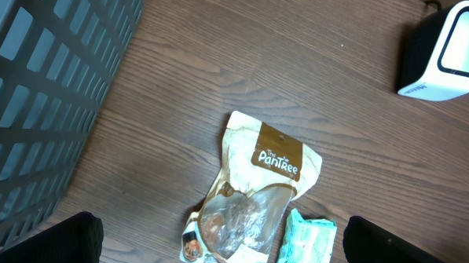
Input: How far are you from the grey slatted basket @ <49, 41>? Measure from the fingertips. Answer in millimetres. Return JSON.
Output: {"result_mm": 162}
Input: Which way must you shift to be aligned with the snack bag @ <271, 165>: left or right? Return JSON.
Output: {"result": "right"}
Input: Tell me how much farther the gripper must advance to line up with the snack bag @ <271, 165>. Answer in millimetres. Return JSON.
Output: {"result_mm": 211}
